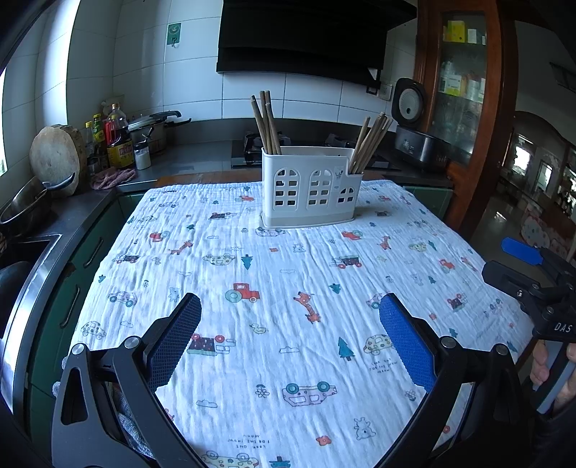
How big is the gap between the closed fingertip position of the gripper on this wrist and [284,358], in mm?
135

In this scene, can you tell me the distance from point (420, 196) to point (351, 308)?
2.806ft

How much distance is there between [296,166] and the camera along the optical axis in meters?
0.359

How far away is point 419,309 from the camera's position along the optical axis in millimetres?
275

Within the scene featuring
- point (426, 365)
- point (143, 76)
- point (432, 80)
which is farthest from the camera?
point (432, 80)

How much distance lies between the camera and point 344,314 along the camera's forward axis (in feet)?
0.887

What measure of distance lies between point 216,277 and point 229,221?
0.155m

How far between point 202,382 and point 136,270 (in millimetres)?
215

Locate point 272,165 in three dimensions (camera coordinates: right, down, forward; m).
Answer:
(-0.030, -0.110, 0.353)

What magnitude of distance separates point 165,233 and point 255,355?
0.965 feet

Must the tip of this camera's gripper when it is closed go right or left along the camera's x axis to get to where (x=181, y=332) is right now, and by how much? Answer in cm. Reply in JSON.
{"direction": "left", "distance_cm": 4.9}

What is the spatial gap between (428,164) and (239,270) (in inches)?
42.64

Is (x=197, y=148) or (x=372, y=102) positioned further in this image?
(x=372, y=102)

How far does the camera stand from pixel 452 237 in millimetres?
442

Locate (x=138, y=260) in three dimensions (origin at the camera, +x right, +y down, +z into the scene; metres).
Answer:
(-0.259, 0.046, 0.311)

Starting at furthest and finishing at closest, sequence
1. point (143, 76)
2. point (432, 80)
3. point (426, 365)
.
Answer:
1. point (432, 80)
2. point (143, 76)
3. point (426, 365)

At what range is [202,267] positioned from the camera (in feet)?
1.051

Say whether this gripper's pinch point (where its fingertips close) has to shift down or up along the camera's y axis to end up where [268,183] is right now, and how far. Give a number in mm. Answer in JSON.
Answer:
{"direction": "up", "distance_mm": 119}

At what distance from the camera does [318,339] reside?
0.785 feet

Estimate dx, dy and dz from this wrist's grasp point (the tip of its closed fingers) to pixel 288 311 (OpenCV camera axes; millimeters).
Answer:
(-3, 66, 140)

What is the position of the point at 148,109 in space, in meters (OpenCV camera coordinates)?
(-0.768, -0.663, 0.875)

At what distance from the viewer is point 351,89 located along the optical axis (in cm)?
106.7

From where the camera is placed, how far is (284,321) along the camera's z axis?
259 mm

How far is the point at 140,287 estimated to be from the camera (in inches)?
10.58

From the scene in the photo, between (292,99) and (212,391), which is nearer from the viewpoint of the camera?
(212,391)

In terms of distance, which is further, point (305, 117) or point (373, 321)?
point (305, 117)

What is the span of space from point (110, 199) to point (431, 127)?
5.600 feet
